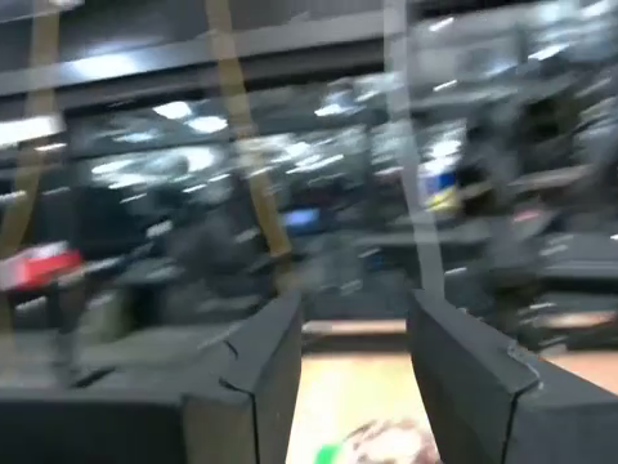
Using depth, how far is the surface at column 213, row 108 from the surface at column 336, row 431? distance from the surface at column 213, row 108 to the surface at column 336, row 431 is roughly 3.37 m
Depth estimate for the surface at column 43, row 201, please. Along the camera's viewing axis, the surface at column 43, row 201 is 3.87 m out.
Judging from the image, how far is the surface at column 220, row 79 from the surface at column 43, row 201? The surface at column 43, row 201 lies at a distance from the surface at column 220, row 79 of about 2.05 m.
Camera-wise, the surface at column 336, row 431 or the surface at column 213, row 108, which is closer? Measured from the camera, the closer of the surface at column 336, row 431 and the surface at column 213, row 108 is the surface at column 336, row 431.
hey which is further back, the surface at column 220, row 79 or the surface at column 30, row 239 Of the surface at column 220, row 79 and the surface at column 30, row 239, the one farther from the camera is the surface at column 30, row 239.
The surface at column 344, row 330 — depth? The surface at column 344, row 330 sits 0.82 m from the camera.
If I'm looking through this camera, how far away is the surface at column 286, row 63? The surface at column 286, row 63 has a depth from the camera of 3.27 m.
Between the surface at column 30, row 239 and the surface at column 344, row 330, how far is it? The surface at column 30, row 239 lies at a distance from the surface at column 344, row 330 of about 4.10 m.
